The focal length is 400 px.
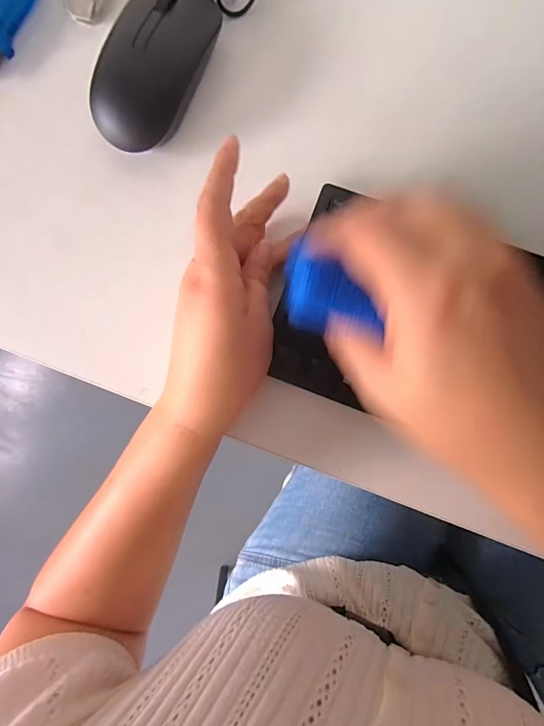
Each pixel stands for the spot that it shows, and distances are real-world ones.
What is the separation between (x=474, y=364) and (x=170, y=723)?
0.690 ft

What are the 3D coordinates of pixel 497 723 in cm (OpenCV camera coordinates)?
(11.7, 18.9, 19.5)

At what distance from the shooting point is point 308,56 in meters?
0.296

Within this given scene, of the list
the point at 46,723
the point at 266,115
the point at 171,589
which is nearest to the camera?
the point at 46,723

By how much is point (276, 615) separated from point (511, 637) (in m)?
0.321

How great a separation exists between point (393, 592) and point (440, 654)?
2.50 inches

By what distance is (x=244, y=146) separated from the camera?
0.286 meters

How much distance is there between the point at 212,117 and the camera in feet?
0.949

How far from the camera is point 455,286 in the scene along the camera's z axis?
140 mm

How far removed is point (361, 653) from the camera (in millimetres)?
227

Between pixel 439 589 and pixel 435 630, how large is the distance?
0.201 ft

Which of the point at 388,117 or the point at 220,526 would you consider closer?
the point at 388,117

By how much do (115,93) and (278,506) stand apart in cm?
44.6

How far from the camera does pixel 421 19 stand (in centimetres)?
28.8

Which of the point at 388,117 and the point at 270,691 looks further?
the point at 388,117

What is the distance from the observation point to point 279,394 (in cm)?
27.8

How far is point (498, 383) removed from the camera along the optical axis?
14.1 centimetres

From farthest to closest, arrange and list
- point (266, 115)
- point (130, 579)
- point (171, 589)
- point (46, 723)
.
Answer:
1. point (171, 589)
2. point (266, 115)
3. point (130, 579)
4. point (46, 723)

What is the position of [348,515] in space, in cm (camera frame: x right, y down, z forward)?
(8.8, 18.0, 44.7)

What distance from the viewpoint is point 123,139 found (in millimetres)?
276

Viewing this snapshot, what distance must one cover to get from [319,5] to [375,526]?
0.460m

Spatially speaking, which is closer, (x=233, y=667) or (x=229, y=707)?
(x=229, y=707)

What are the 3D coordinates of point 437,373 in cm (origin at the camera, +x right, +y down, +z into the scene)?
(6.0, 0.5, 14.7)
